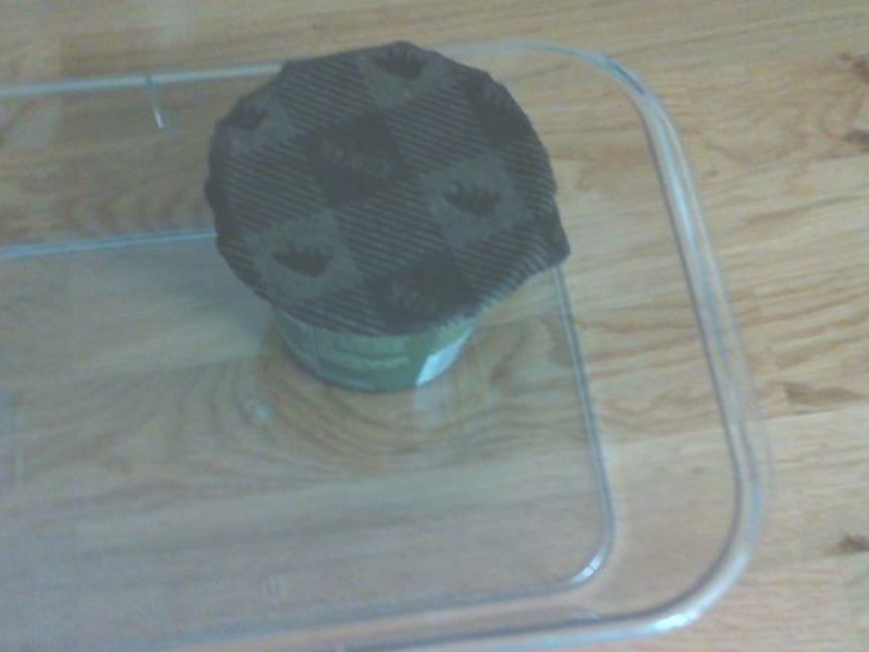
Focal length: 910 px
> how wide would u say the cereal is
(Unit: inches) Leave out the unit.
3.6
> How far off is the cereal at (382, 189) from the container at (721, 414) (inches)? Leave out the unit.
6.2
